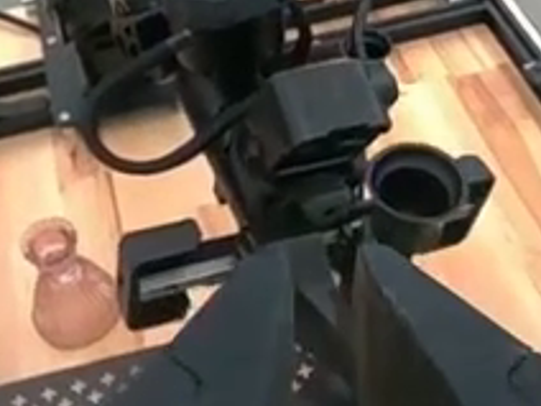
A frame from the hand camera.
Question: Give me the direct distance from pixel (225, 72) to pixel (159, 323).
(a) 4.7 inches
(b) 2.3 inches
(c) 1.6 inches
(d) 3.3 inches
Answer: (a)

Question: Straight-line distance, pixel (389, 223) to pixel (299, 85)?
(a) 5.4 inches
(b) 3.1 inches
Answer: (b)

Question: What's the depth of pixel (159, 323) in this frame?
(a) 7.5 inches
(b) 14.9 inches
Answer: (b)

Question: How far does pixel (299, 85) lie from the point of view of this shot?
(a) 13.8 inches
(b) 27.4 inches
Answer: (a)

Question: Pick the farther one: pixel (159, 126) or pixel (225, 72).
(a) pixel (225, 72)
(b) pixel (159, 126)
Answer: (b)

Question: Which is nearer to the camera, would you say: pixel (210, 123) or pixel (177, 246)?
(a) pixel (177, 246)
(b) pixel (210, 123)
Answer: (a)

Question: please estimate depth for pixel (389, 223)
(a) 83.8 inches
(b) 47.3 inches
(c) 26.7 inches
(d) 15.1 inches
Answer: (d)

